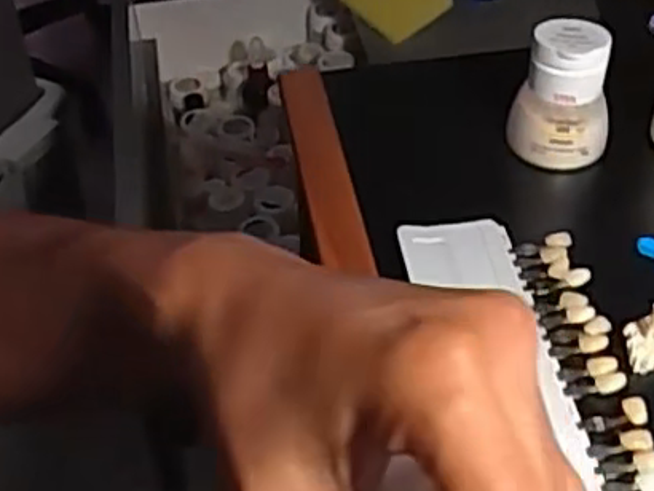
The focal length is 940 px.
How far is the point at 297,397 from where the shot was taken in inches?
8.84

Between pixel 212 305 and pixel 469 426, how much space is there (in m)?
0.083

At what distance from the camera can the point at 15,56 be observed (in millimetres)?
1243

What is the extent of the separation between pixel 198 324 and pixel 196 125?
0.819 metres

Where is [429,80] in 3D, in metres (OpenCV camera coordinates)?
(0.060, -0.096, 0.541)

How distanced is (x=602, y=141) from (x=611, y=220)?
0.051 m

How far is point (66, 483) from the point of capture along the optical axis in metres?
1.189

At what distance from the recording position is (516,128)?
1.563 ft

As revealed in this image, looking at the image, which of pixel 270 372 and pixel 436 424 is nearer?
pixel 436 424

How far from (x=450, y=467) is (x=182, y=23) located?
39.25 inches

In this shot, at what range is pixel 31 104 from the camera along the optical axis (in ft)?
4.136

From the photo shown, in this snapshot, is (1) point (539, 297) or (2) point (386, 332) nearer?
(2) point (386, 332)

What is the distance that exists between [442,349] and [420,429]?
0.058ft

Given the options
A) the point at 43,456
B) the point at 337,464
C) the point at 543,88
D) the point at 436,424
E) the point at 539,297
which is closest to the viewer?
the point at 436,424

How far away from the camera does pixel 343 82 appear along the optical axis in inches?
21.80

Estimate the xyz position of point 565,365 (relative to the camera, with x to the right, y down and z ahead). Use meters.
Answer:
(0.097, 0.049, 0.384)

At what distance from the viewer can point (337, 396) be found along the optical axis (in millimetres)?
217

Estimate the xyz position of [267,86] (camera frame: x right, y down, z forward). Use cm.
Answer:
(-6.8, -18.1, 106.7)

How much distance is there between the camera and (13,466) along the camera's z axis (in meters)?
1.183

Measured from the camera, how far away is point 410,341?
8.20 inches

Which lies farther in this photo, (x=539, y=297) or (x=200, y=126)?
(x=200, y=126)

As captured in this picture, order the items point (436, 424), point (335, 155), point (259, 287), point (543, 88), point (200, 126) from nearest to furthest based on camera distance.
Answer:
point (436, 424) < point (259, 287) < point (543, 88) < point (335, 155) < point (200, 126)
